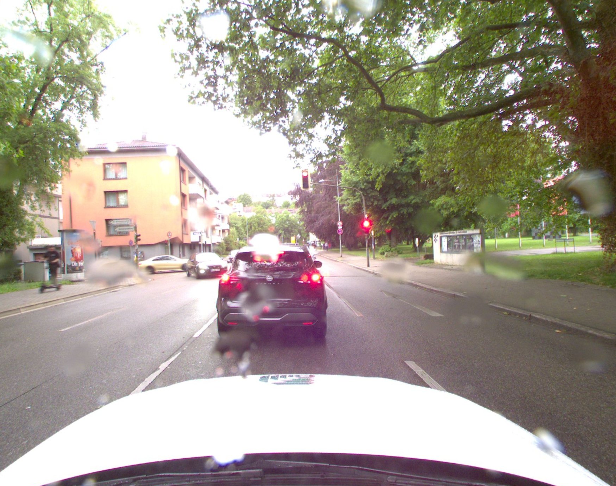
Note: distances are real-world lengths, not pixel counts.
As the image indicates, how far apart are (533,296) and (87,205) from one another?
3613cm

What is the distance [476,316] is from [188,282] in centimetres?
1310

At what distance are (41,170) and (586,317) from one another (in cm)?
1980

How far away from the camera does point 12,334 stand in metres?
6.76

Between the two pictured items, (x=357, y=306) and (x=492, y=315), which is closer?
(x=492, y=315)

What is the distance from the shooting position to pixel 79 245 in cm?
2014

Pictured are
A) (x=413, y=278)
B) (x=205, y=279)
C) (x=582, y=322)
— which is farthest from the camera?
(x=205, y=279)

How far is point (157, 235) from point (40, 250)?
1177cm

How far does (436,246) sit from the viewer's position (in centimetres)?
2115

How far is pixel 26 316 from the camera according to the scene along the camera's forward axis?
881cm

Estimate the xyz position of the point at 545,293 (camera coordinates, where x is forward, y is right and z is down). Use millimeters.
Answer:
(9044, 5887, 1256)

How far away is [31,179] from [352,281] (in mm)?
14984

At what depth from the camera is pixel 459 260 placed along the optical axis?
18427 mm

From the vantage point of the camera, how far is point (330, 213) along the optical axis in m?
48.1

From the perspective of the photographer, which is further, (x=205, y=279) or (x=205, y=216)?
(x=205, y=216)

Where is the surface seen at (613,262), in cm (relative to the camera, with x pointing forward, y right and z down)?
(1094, 903, 58)

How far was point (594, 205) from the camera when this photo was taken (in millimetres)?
10190

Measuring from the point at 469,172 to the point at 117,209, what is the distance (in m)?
30.9

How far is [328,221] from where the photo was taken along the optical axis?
50.9 meters

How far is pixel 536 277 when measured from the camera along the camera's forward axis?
452 inches

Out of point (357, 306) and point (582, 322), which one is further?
point (357, 306)

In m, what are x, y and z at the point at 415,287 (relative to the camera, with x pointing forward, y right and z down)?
(12.70, 3.80, 1.61)

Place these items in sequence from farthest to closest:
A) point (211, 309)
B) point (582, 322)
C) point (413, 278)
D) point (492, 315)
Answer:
point (413, 278) > point (211, 309) > point (492, 315) > point (582, 322)
